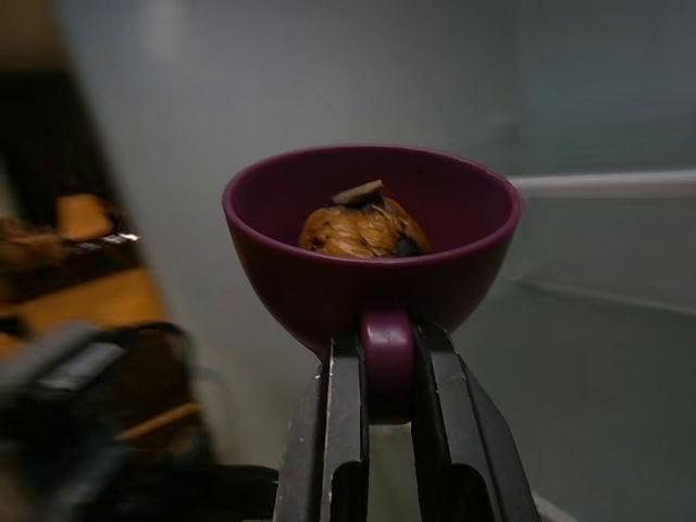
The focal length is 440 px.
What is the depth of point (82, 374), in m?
0.180
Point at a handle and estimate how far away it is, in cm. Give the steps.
Location: (387, 342)
Endpoints: (384, 310), (397, 423)
Span in the image = √((397 − 384)² + (423 − 310)²) = 114 px
Real span ≈ 2.5 cm
Depth = focal length × real span ÷ span in the image = 440 × 2.5 ÷ 114 = 9.6 cm
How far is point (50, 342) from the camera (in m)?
0.189
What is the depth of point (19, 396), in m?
0.175
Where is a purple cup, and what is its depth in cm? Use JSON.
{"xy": [318, 294], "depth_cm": 11.1}
